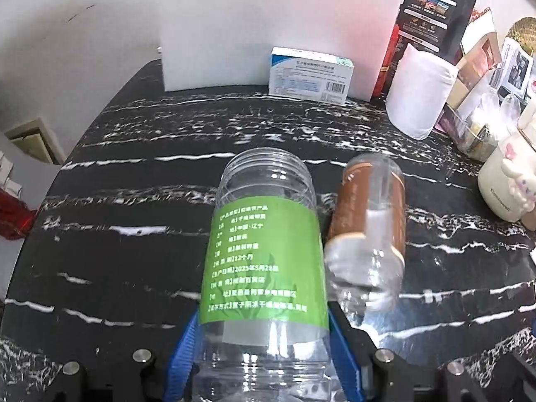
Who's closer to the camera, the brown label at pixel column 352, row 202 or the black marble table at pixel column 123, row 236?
That would be the brown label.
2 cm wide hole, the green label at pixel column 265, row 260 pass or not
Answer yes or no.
No.
